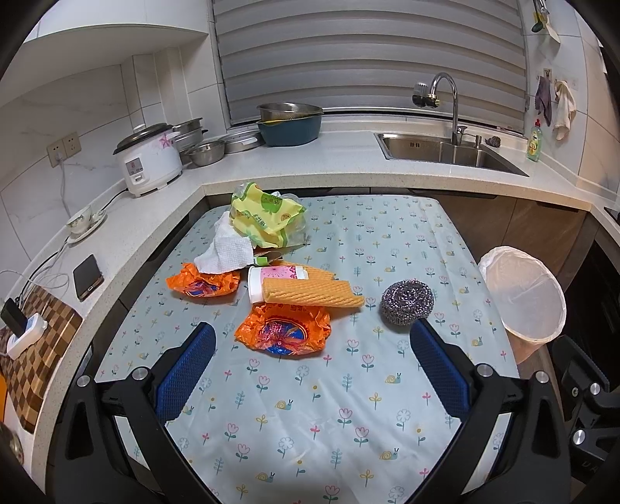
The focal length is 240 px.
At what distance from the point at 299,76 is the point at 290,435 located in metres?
1.265

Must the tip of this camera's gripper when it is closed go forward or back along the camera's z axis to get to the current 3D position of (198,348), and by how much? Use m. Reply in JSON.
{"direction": "back", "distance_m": 0.038}

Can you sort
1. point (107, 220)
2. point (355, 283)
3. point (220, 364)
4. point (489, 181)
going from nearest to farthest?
point (220, 364) < point (355, 283) < point (489, 181) < point (107, 220)

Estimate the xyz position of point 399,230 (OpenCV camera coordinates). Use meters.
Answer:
(0.188, -0.044, 0.483)

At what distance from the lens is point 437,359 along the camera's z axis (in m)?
0.081

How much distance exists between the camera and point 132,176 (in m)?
0.636

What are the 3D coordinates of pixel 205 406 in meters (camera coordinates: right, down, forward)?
(-0.136, 0.200, 0.239)

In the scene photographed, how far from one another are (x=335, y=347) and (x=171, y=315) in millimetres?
297

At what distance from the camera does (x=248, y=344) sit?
30.4cm

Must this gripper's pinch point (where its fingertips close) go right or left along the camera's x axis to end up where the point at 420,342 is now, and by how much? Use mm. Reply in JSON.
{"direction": "right", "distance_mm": 52}

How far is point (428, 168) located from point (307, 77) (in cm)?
76.9

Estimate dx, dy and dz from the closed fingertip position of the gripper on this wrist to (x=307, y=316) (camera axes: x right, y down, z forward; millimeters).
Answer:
(-5, 55, 193)

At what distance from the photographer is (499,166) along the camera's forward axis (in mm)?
712

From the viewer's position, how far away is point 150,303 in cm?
39.6

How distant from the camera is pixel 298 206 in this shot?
44.8 cm

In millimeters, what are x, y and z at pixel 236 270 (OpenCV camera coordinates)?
(-133, 33, 411)

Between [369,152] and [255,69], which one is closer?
[369,152]

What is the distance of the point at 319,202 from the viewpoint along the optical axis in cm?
61.9

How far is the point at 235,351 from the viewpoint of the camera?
1.012 ft

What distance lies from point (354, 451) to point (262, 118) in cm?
103.3

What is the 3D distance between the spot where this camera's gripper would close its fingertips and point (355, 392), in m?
0.183

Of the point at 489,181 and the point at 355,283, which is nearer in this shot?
the point at 355,283

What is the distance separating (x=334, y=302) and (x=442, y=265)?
226mm

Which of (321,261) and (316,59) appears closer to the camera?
(321,261)

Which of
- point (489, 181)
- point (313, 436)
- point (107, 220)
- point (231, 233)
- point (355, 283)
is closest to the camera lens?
point (313, 436)

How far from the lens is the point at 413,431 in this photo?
0.192 metres
